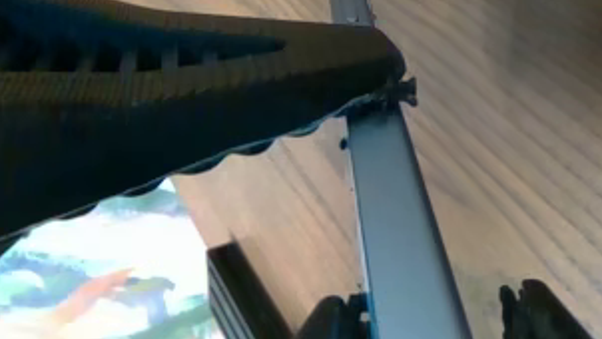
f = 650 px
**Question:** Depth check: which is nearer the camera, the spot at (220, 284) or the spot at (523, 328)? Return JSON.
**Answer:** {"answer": "spot at (523, 328)"}

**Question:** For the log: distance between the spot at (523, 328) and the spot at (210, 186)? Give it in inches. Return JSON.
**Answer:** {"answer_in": 17.3}

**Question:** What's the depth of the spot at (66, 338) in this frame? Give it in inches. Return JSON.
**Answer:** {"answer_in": 38.2}

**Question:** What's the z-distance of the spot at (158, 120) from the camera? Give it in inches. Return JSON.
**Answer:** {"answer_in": 2.5}

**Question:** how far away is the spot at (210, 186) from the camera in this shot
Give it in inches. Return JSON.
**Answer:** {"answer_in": 20.1}

